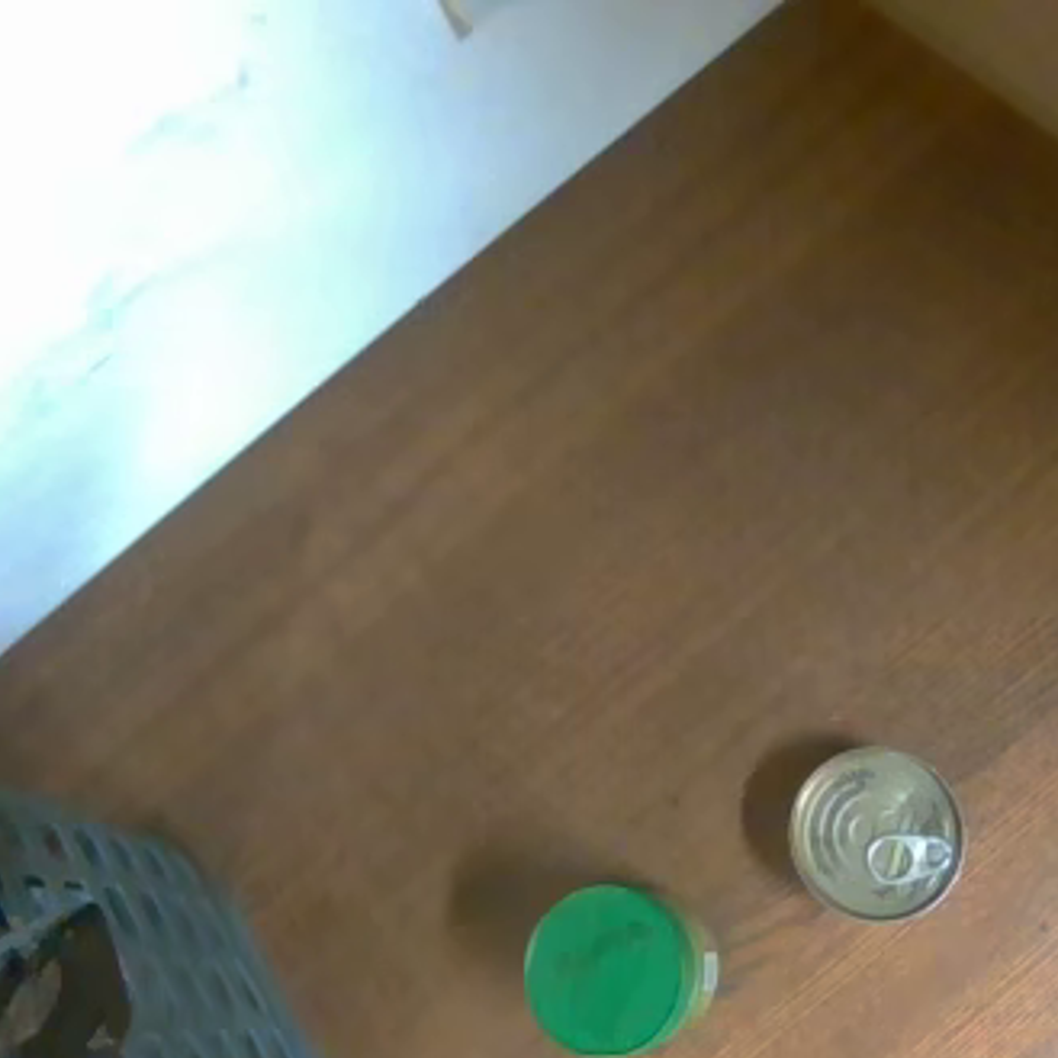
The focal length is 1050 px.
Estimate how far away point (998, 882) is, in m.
0.470
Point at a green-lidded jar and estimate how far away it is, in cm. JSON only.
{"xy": [625, 966], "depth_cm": 41.2}
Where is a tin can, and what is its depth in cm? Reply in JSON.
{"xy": [876, 805], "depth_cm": 46.1}
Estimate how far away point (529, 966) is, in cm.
42.0
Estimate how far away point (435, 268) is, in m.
0.632
